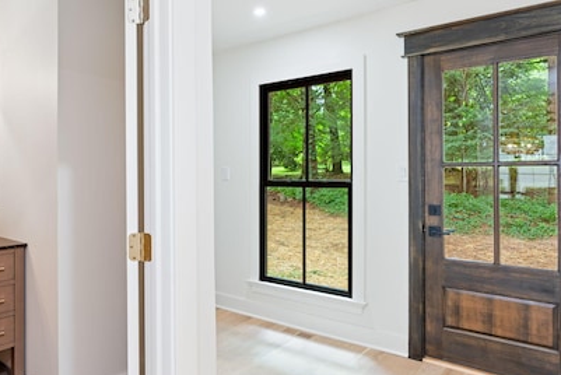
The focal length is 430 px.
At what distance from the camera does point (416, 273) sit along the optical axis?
3.15 metres

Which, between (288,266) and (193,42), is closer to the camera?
(193,42)

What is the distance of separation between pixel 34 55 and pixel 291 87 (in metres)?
2.17

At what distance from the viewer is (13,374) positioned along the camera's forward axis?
220 cm

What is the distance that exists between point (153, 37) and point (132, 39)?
11 centimetres

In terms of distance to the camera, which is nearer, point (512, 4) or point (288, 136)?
point (512, 4)

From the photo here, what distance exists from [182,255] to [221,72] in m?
3.10

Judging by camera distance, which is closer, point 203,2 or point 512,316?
point 203,2

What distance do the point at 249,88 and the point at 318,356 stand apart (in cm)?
230

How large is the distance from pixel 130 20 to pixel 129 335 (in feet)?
3.37

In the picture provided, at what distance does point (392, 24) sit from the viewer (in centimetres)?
320

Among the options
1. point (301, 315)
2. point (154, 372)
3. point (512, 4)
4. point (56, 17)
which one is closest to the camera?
point (154, 372)

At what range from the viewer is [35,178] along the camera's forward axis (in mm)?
2149

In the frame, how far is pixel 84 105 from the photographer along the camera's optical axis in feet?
6.97

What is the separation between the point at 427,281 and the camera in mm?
3136

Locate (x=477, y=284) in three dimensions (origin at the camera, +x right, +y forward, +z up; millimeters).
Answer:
(1233, 2974, -617)

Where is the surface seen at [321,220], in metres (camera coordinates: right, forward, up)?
(0.32, 3.69, -0.27)

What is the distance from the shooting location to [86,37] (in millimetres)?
2131

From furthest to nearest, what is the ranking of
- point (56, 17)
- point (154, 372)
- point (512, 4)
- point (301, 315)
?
point (301, 315) → point (512, 4) → point (56, 17) → point (154, 372)

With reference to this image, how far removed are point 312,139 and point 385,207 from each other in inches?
33.6

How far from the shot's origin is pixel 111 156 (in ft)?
7.42

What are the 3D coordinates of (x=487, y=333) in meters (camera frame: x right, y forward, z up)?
(1.28, 2.95, -0.92)

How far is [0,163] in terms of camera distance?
2.44 meters
